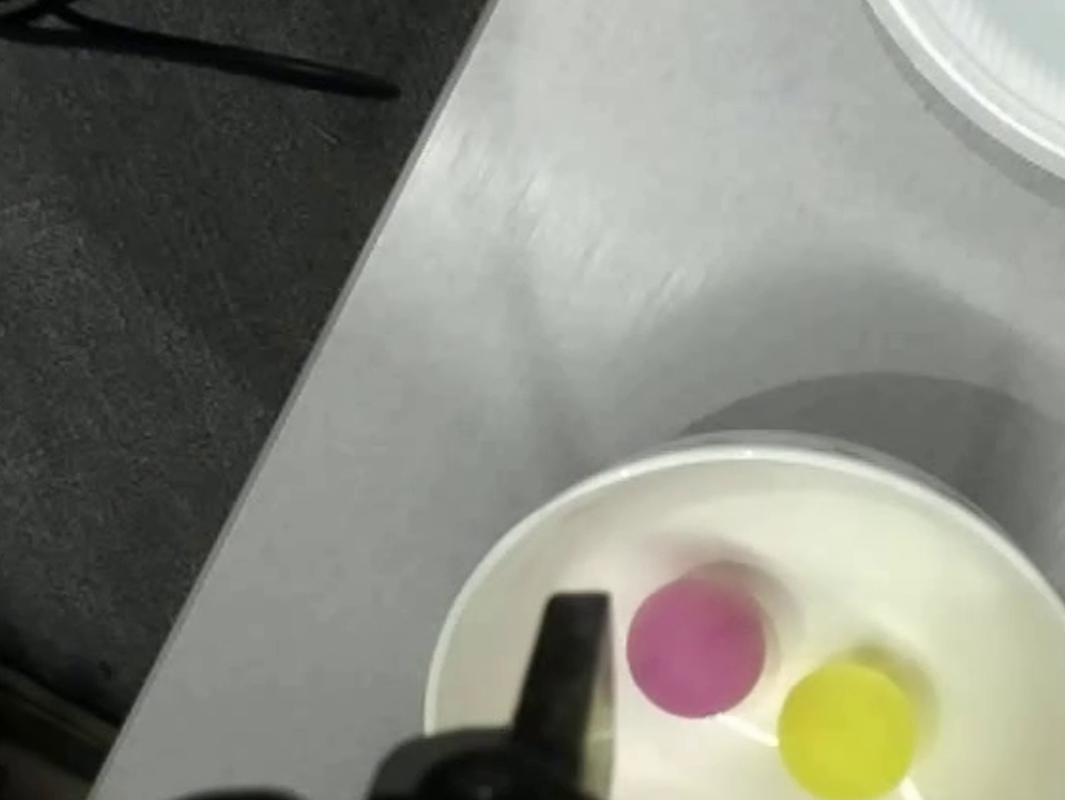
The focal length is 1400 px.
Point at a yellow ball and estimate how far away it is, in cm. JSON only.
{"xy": [846, 726], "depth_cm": 39.4}
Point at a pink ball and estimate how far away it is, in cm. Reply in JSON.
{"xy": [693, 625], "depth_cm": 39.8}
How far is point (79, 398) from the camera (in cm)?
132.8
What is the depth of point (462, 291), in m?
0.401
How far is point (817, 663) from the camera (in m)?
0.412
